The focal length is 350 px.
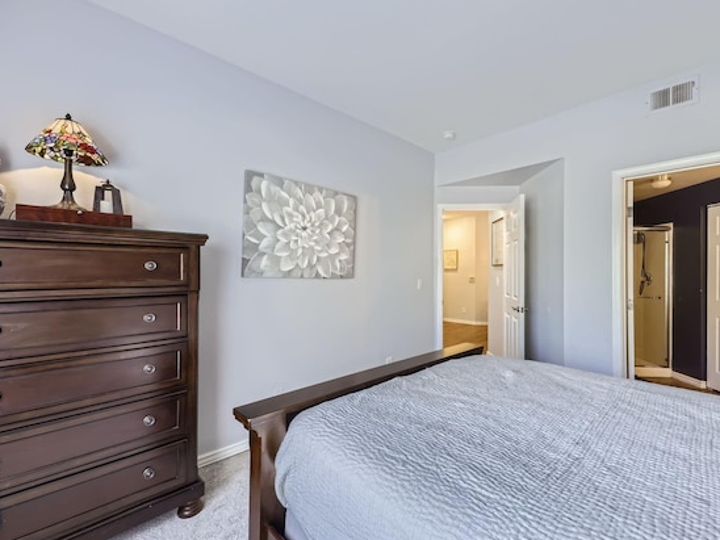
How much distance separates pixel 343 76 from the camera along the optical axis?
252cm

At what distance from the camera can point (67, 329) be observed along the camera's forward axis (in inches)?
57.9

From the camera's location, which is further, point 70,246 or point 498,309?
point 498,309

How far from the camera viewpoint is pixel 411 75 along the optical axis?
2.47 metres

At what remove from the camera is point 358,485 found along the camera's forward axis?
0.89m

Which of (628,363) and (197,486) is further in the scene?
(628,363)

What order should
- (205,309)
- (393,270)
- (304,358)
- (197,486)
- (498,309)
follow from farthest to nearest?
(498,309) > (393,270) > (304,358) > (205,309) > (197,486)

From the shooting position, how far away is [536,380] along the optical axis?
1.61 metres

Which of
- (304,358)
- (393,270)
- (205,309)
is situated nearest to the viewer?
(205,309)

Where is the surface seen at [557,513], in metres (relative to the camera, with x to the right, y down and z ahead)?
(0.41, 0.51, 0.70)

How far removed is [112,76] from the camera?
202 centimetres

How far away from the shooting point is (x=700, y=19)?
1.81 meters

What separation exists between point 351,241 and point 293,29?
1.57m

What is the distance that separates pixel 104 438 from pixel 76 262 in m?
0.74

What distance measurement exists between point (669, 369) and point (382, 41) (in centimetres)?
479

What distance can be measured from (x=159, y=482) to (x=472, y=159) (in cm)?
354

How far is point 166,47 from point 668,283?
549 centimetres

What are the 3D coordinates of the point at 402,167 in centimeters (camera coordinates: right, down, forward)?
(45, -105, 362)

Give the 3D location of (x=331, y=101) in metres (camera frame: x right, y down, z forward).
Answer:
(-0.22, -1.36, 2.88)

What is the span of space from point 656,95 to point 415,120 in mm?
1787

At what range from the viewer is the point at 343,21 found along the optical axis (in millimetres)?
1977

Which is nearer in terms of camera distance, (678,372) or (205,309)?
(205,309)

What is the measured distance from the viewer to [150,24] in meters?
2.09
